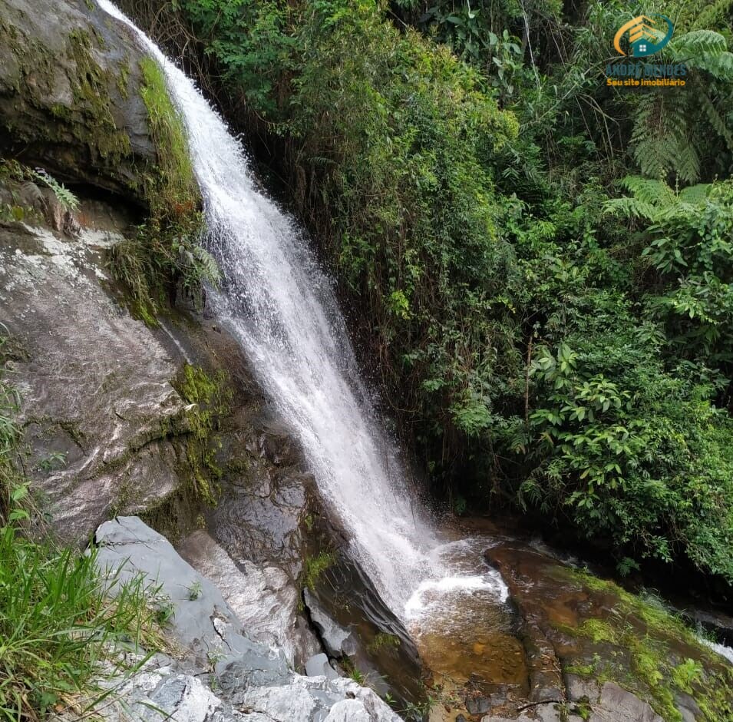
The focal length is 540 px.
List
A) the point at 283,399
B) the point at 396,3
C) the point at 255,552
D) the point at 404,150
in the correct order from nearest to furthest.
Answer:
the point at 255,552 < the point at 283,399 < the point at 404,150 < the point at 396,3

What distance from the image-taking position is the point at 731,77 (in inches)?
303

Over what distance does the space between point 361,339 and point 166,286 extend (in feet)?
8.51

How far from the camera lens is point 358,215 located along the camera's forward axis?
6453 mm

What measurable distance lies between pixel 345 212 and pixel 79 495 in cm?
455

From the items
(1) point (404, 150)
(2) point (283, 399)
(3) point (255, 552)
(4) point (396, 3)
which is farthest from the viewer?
(4) point (396, 3)

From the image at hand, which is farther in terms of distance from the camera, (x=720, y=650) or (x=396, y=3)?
(x=396, y=3)

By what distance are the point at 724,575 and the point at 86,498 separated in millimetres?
5919

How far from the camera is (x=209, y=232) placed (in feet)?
17.7

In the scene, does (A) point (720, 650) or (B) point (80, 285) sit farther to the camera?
(A) point (720, 650)

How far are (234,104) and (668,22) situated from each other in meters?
6.49

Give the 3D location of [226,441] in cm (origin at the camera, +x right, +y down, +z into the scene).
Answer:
(-113, 65, 436)

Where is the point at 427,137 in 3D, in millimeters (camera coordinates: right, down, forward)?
(776, -2829, 6832)

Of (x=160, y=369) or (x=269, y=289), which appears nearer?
(x=160, y=369)

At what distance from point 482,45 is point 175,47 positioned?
16.6 ft

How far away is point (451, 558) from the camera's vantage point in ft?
19.2

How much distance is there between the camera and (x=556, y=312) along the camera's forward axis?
7.03 meters

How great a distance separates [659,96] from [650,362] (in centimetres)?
444

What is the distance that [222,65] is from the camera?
23.5ft

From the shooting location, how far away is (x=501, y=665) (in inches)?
170

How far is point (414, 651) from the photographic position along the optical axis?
421 cm

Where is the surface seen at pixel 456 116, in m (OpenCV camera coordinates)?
(1.23, -3.34, 7.39)

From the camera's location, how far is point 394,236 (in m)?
6.45
